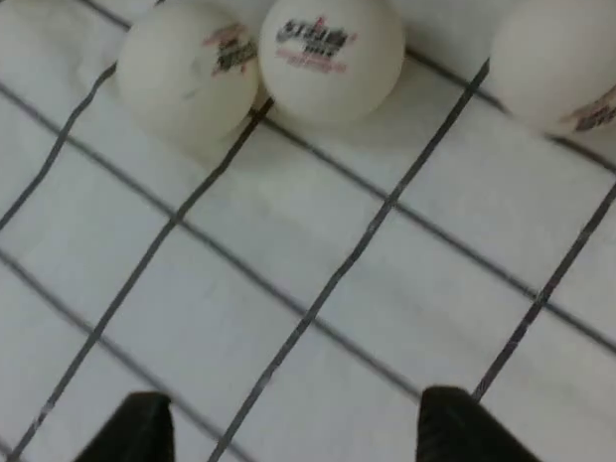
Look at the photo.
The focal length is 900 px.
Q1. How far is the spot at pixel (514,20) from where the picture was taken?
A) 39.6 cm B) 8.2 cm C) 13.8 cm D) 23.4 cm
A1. D)

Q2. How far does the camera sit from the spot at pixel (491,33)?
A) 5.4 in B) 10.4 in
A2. B)

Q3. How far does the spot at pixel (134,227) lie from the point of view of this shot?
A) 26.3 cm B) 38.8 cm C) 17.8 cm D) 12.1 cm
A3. A)

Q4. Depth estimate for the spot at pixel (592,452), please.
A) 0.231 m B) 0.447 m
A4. A)

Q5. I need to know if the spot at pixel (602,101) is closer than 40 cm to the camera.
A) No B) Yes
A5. B)

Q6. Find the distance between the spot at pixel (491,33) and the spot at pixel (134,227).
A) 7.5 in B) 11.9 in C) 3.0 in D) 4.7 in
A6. D)

